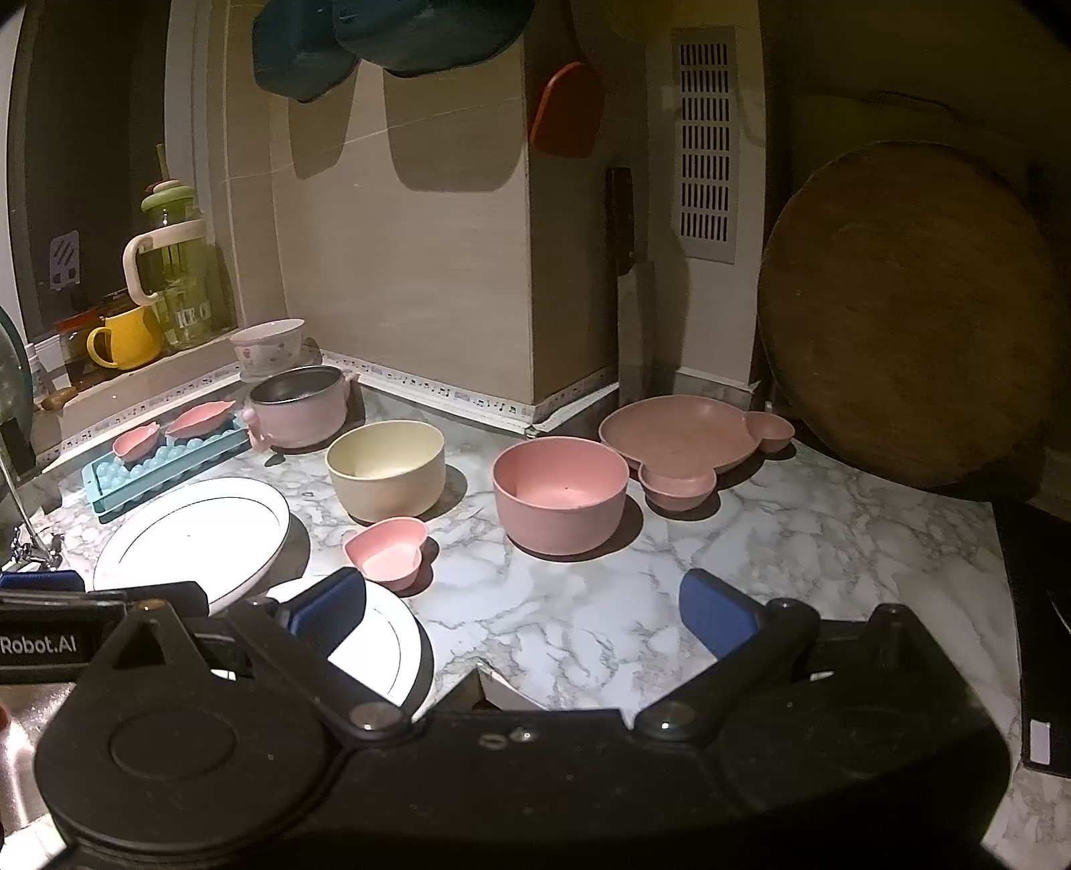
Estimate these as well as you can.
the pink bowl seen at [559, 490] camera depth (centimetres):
46.4
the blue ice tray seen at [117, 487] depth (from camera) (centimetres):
45.5
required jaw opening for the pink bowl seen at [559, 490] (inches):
3.9
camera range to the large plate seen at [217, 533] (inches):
16.1
